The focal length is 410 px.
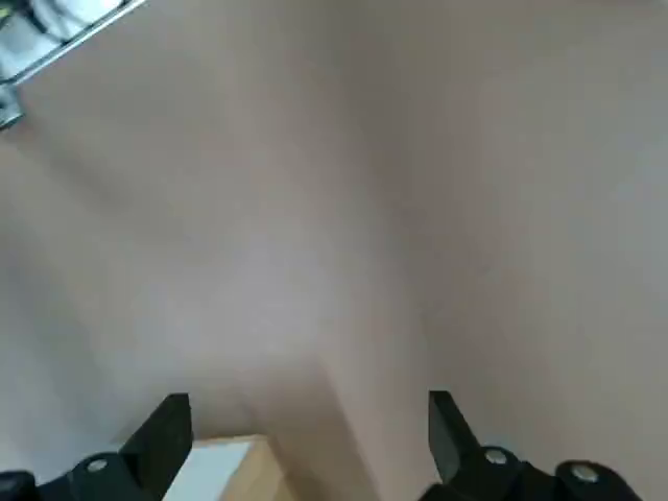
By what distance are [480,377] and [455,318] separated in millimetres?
79

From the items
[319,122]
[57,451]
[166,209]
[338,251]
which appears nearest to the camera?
[319,122]

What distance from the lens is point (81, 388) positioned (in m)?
0.651

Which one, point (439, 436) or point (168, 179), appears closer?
point (439, 436)

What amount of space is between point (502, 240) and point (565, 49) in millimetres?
178

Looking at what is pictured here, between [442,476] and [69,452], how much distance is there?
0.830 m

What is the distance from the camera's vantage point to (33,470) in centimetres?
75.8

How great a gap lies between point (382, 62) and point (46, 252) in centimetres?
53.2

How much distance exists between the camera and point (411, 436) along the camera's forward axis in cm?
51.3

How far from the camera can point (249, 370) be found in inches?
21.56

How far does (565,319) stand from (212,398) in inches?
18.49

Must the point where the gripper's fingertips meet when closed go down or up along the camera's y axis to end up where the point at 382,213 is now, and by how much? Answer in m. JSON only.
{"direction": "up", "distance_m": 0.096}

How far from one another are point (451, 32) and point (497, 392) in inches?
15.12

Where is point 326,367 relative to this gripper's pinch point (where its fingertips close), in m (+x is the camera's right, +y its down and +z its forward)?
(-0.003, 0.093, 0.359)

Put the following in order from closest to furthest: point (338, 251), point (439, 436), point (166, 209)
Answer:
point (439, 436) → point (338, 251) → point (166, 209)

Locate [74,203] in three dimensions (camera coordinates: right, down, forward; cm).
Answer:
(-35.0, -6.6, 53.8)

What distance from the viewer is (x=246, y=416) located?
57.6cm

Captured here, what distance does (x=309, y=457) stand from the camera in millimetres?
570

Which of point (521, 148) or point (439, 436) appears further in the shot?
point (521, 148)

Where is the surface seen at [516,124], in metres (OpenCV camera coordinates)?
(0.168, -0.119, 0.375)

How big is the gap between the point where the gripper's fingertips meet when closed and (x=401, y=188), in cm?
30.1

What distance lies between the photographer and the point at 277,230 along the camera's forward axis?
1.548 feet

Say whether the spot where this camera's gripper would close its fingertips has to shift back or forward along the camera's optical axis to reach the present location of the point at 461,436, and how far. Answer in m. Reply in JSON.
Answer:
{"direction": "back", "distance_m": 0.049}

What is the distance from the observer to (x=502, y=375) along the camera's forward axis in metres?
0.455

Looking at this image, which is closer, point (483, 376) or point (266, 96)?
point (266, 96)

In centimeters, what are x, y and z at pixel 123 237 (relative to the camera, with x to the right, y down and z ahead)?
(-28.1, -2.0, 53.4)

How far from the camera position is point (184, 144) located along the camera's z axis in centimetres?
46.9
